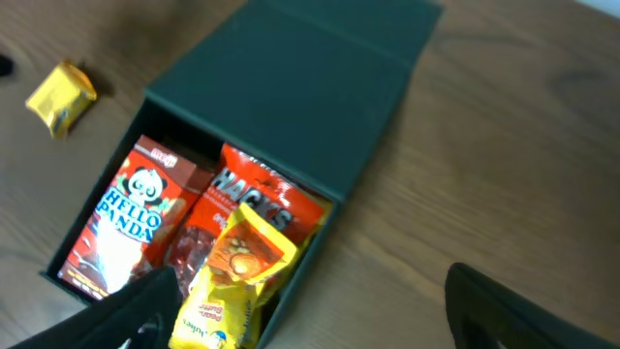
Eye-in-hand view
> Horizontally, relative to the yellow-orange packet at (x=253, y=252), is the red pack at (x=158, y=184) left or right in the picture?
left
> To get to the yellow-orange packet, what vertical direction in the photo does the red pack need to move in?
down
